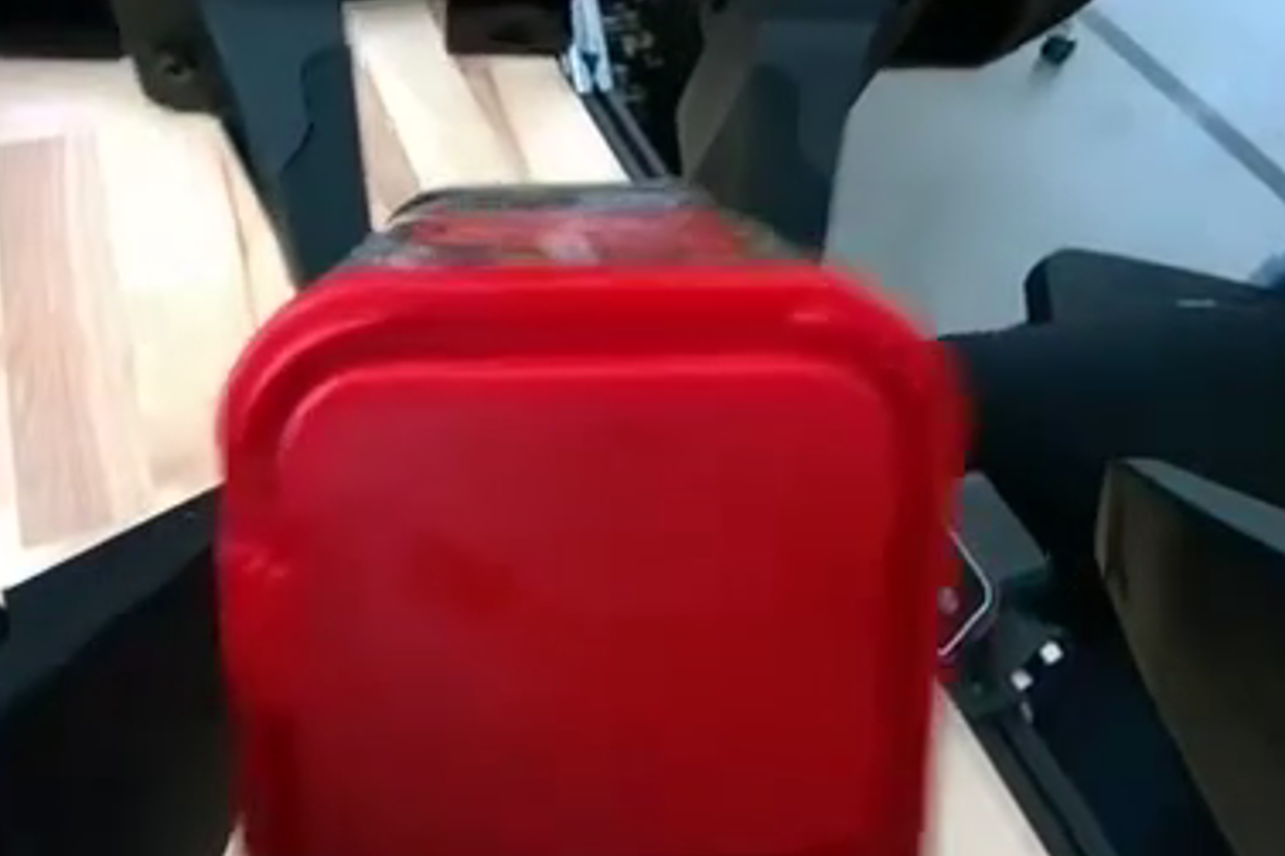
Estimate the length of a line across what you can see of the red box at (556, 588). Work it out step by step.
Physical size ≈ 4.5 cm
Opposite edges: (219, 588), (939, 588)
Apparent size = 939 - 219 = 720 px
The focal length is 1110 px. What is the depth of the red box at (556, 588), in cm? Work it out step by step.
Distance = focal length × physical size / apparent size = 1110 × 4.5 / 720 = 6.9 cm
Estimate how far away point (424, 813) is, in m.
0.071
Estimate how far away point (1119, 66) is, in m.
2.291
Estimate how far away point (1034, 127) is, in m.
2.093
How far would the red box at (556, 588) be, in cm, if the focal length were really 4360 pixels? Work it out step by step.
Distance = focal length × physical size / apparent size = 4360 × 4.5 / 720 = 27.2 cm
